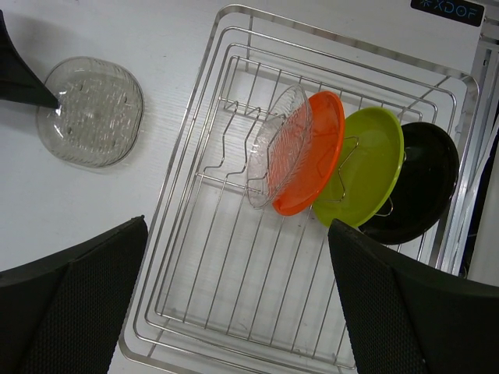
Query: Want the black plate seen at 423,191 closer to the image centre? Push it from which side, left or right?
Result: Right.
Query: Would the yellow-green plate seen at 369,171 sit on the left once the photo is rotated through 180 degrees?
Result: Yes.
